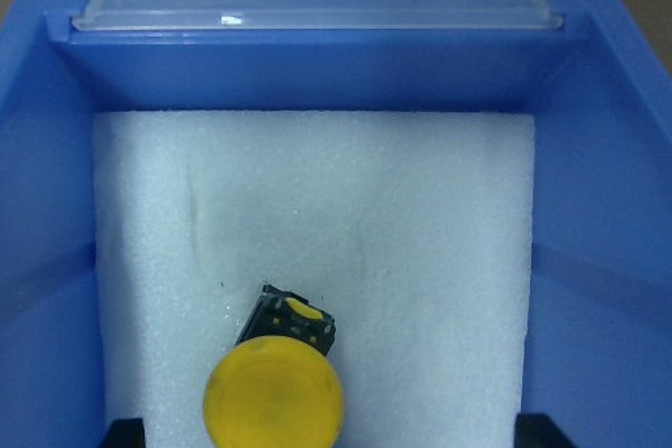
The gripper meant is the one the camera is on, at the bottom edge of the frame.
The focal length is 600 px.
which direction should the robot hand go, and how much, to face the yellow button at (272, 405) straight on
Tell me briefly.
0.014 metres left and 0.006 metres up, roughly.
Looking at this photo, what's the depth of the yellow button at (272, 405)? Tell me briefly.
Depth: 0.163 metres.
